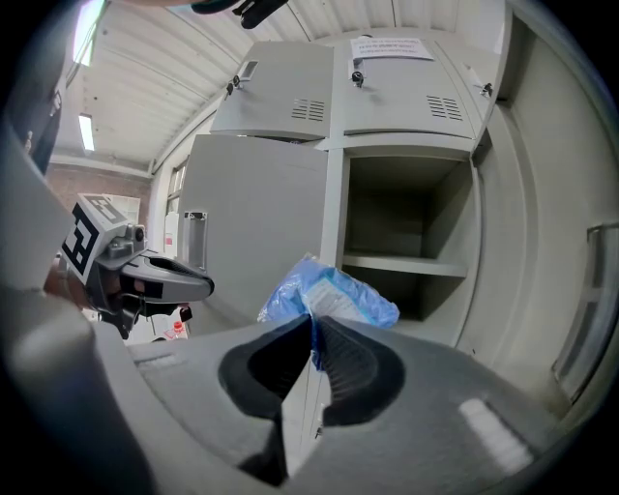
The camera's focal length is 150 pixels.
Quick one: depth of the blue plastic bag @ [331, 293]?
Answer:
12.4 centimeters.
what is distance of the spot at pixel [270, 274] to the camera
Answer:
25.1 centimeters.
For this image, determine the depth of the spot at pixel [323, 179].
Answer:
26.8 centimeters.
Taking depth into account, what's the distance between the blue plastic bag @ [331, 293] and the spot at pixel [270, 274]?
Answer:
15.6 centimeters.
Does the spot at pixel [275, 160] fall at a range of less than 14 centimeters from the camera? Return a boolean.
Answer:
False
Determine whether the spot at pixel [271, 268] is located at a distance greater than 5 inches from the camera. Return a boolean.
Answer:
True
